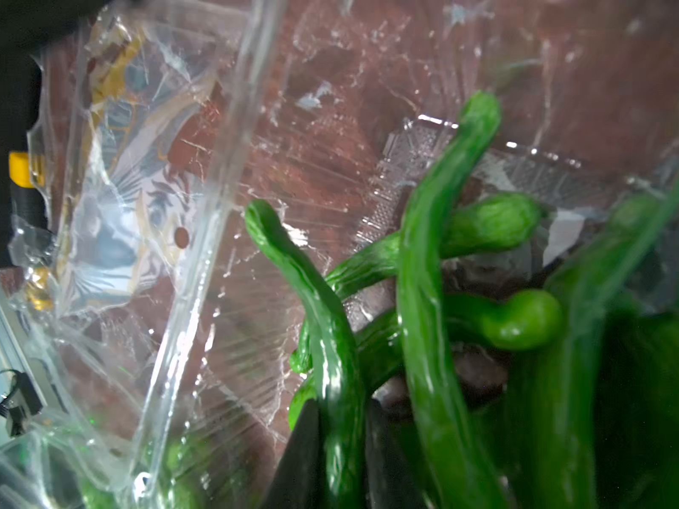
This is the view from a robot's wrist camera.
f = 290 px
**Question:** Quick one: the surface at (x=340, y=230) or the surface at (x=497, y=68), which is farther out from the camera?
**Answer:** the surface at (x=340, y=230)

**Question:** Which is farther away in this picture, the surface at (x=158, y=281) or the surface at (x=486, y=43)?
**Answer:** the surface at (x=158, y=281)

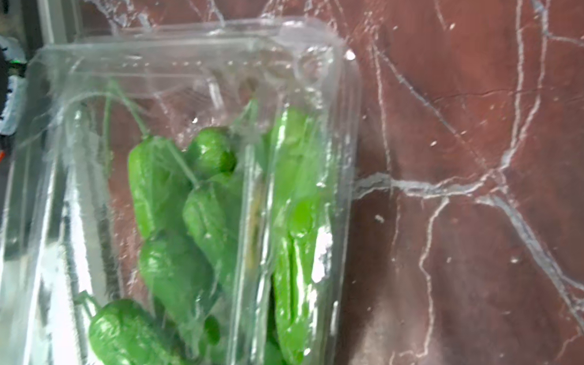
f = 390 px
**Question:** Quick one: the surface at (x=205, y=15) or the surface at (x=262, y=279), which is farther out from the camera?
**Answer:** the surface at (x=205, y=15)

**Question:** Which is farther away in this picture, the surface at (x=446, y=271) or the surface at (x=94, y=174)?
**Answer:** the surface at (x=94, y=174)

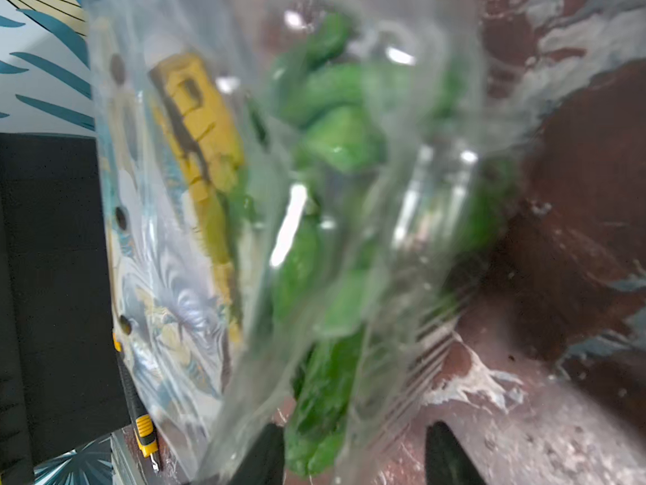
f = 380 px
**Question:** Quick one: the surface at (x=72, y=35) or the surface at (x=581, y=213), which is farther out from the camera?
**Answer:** the surface at (x=72, y=35)

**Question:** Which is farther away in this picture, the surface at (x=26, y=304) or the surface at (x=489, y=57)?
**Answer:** the surface at (x=26, y=304)

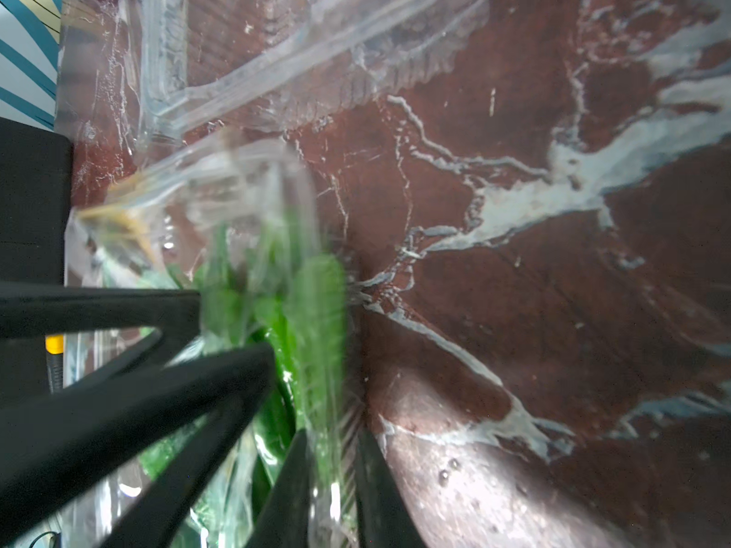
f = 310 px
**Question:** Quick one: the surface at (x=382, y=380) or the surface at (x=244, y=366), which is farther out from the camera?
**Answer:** the surface at (x=382, y=380)

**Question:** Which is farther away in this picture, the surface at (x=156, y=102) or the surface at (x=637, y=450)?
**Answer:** the surface at (x=156, y=102)

